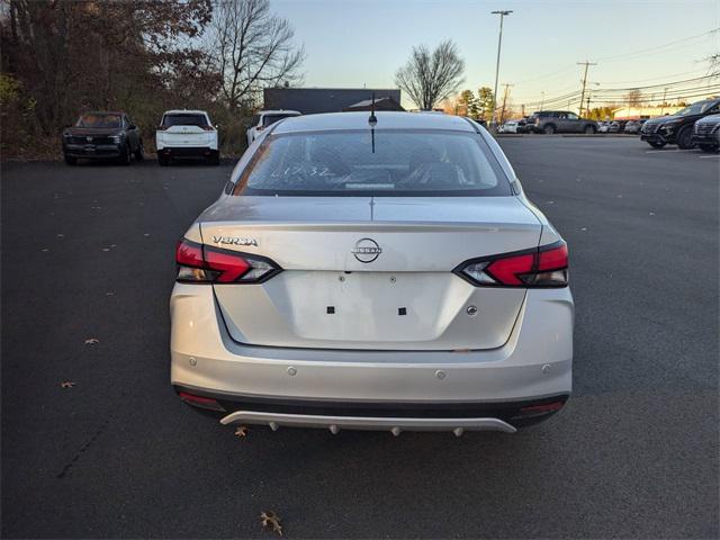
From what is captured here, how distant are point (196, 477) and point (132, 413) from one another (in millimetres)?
783

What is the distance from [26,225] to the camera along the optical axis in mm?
8750

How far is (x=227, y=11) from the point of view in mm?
45062

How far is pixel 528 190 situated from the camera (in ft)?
43.5

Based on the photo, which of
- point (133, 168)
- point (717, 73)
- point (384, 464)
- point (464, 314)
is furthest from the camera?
point (717, 73)

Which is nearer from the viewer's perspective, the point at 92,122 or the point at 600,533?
the point at 600,533

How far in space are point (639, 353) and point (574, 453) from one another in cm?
157

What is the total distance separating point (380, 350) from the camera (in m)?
2.34

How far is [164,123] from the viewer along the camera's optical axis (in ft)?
63.8

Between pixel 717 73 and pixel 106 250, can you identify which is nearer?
pixel 106 250

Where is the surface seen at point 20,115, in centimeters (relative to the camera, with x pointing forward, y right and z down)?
(2169, -1239, -565)

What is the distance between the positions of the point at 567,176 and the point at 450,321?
15190mm

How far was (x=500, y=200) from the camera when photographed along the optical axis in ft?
8.93

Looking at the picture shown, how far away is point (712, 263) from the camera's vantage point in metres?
6.70

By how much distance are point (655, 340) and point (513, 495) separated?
2416 millimetres

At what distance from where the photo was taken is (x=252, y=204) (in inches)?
106

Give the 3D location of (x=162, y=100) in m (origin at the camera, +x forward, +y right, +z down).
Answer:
(27.48, -9.14, -7.83)

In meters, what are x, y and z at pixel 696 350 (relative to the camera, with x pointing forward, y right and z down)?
(4.26, 2.42, 0.58)

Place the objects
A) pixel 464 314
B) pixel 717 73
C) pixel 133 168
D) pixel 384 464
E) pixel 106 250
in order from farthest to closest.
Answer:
pixel 717 73, pixel 133 168, pixel 106 250, pixel 384 464, pixel 464 314

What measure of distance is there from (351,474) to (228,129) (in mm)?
25316

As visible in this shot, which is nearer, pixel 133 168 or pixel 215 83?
pixel 133 168

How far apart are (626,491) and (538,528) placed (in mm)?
518

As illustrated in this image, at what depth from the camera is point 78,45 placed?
24.1 metres
